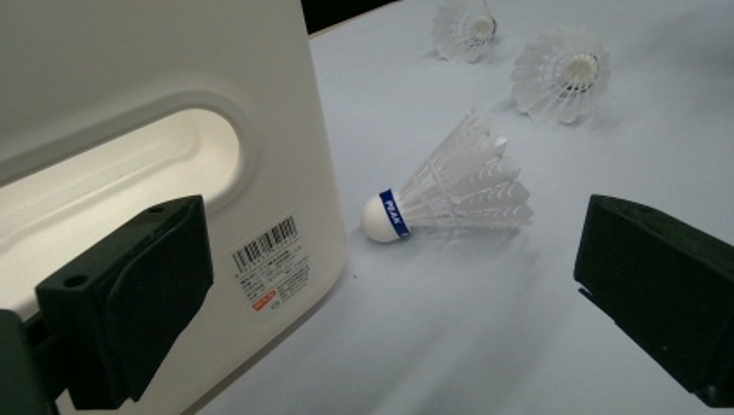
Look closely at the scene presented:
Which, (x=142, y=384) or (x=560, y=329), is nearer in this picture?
(x=142, y=384)

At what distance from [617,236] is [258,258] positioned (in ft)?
0.336

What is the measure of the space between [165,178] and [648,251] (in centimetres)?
29.1

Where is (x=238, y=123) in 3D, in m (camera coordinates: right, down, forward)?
(-0.035, -0.023, 0.102)

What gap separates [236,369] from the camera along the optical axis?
0.157 meters

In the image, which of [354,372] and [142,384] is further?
[354,372]

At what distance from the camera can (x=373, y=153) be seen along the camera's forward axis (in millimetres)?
271

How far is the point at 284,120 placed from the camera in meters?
0.116

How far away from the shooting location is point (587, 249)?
86mm

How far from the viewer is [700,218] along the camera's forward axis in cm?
18.4

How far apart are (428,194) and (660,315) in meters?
0.116

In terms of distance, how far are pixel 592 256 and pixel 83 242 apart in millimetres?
272

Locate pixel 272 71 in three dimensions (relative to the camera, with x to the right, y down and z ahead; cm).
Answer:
(-2.6, -3.9, 10.7)

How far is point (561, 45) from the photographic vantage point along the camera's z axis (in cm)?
26.1

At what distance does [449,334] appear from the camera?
6.13 inches

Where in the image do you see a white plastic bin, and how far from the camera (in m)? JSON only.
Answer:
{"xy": [173, 85], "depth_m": 0.087}

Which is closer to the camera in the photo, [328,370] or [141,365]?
[141,365]

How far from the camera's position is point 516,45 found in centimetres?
39.5
